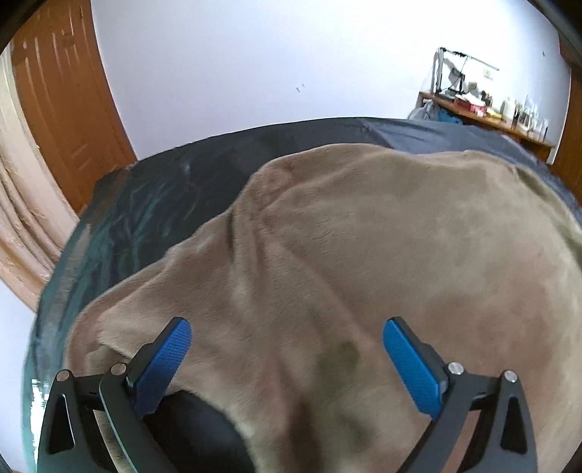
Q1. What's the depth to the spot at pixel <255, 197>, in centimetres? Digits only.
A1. 21.8

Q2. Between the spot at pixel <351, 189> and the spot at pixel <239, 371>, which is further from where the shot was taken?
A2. spot at pixel <351, 189>

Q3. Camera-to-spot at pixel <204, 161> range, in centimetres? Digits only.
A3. 33.3

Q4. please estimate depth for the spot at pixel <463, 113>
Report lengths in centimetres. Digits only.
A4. 102.0

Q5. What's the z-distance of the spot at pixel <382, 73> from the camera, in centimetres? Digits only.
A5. 121.1

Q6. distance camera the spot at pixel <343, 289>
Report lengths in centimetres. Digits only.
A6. 15.4

